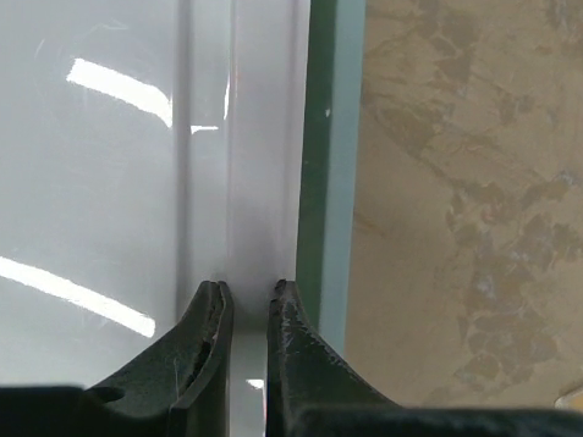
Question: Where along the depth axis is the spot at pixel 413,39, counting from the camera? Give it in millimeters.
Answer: 348 millimeters.

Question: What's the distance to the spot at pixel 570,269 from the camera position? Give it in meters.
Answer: 0.411 meters.

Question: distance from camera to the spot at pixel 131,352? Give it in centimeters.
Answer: 16.5 centimeters.

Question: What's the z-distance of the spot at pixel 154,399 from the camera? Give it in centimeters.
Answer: 7.1 centimeters.

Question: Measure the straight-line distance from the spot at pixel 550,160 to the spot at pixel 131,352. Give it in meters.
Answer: 0.342 meters.

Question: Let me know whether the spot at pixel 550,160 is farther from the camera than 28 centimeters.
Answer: Yes.

